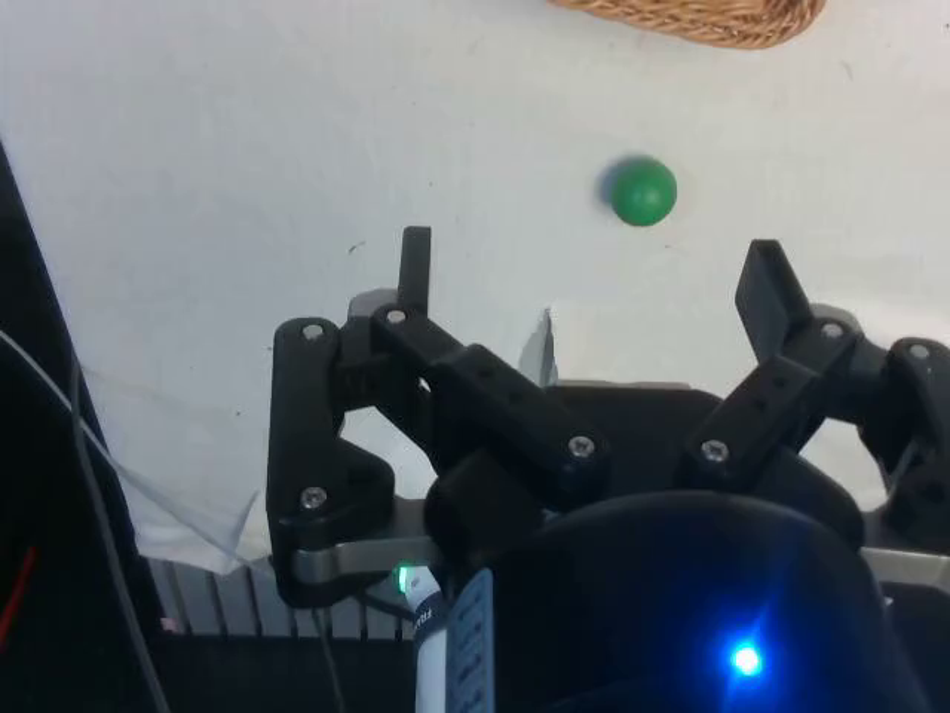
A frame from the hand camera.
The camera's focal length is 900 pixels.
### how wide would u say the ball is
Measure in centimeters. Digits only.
4.1

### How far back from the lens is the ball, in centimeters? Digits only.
57.6

